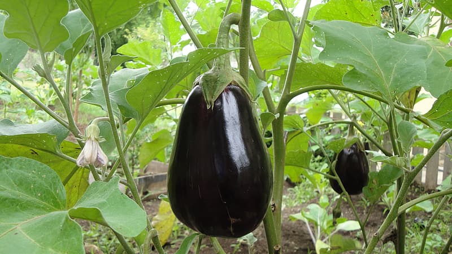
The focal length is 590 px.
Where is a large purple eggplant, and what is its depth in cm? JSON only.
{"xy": [220, 166], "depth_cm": 63.6}
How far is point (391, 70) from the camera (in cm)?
73.2
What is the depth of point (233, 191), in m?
0.637
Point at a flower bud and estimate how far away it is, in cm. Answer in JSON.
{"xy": [92, 149], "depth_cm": 68.2}
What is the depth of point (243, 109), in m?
0.674
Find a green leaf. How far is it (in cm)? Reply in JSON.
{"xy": [373, 57], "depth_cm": 73.2}
